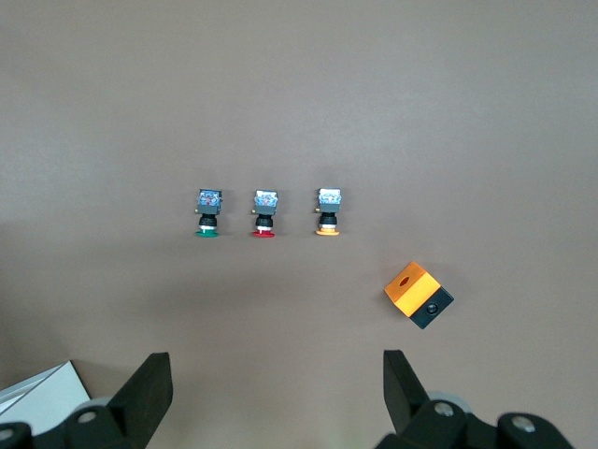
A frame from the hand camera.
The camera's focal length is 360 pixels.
The yellow button at [326, 212] is at a depth of 60.1 cm.
In camera coordinates, the point at [208, 354] has a depth of 66.7 cm.
The z-distance from the camera to the point at [263, 131] is 60.6 cm.
